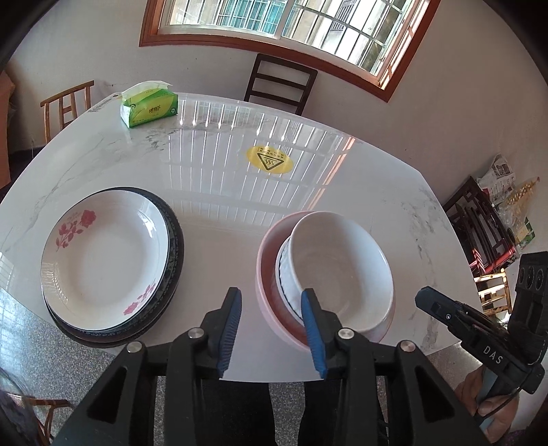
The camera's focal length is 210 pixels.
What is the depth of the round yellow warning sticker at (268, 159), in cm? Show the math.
True span ≈ 9.7 cm
Opposite edges: (247, 150), (292, 169)
Apparent span = √((292 − 247)² + (169 − 150)²) = 49 px
Depth = focal length × true span / apparent span = 210 × 9.7 / 49 = 41.6 cm
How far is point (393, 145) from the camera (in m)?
1.226
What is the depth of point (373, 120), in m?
1.090
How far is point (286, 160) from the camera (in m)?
0.414
